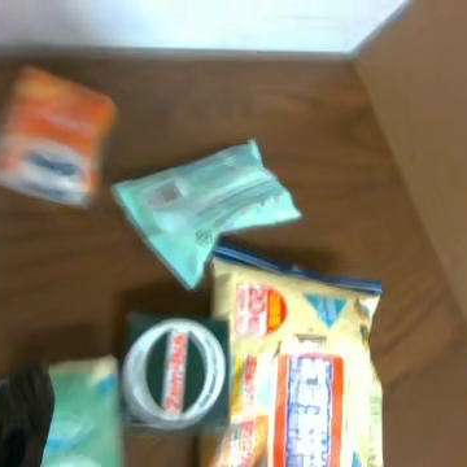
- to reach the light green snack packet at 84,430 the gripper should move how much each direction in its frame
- 3.4 in to the left, 4.4 in down and 3.2 in forward in the hand's frame.
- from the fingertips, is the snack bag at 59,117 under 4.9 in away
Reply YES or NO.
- NO
